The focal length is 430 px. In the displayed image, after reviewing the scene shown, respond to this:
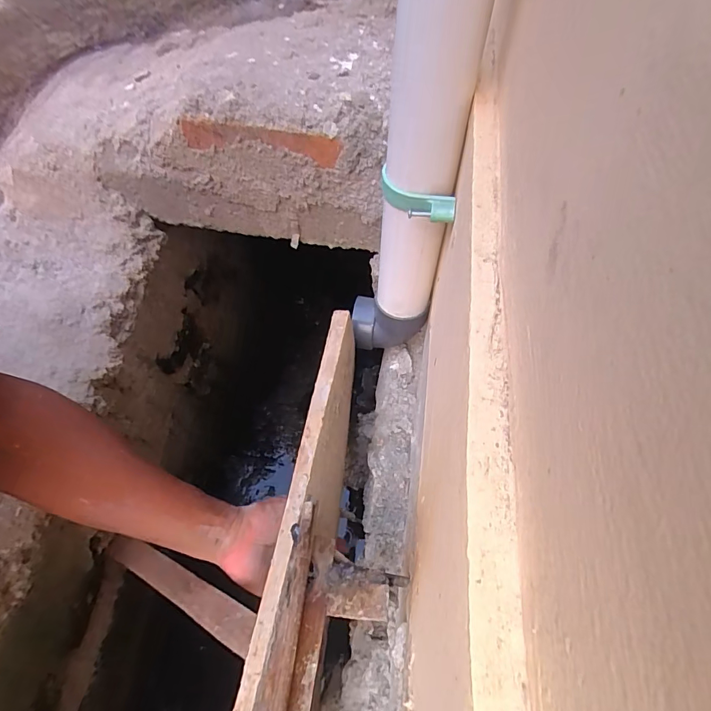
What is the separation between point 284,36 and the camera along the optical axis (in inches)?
20.32

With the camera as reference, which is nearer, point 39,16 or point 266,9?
point 266,9

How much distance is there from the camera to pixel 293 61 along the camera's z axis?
48.3cm

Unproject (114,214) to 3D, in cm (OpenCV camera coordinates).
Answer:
(-29.4, -17.1, 56.0)

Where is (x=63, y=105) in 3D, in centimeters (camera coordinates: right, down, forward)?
(-35.0, -30.0, 56.4)

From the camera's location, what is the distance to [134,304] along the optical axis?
55.3 cm

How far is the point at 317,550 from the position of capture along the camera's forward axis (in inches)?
12.66

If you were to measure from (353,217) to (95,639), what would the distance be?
1.908ft

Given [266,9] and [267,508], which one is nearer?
[267,508]

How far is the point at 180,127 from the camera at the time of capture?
0.476 metres

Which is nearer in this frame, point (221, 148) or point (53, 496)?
point (53, 496)

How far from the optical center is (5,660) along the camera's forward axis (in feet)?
1.238

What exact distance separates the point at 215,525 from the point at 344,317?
0.243m

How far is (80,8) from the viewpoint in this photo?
2.397 feet

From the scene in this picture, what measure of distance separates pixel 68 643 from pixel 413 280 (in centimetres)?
53.6

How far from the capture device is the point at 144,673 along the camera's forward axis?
599 millimetres

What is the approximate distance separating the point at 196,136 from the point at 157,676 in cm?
70.7

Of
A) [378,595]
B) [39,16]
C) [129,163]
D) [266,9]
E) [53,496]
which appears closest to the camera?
[378,595]

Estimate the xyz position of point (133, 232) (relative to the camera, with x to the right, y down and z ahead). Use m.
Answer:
(-0.274, -0.150, 0.562)

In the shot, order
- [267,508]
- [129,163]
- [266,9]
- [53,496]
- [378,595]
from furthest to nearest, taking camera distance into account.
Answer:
1. [266,9]
2. [129,163]
3. [267,508]
4. [53,496]
5. [378,595]

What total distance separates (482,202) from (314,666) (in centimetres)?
32.5

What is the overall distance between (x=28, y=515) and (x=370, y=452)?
1.106ft

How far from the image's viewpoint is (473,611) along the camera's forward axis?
0.449ft
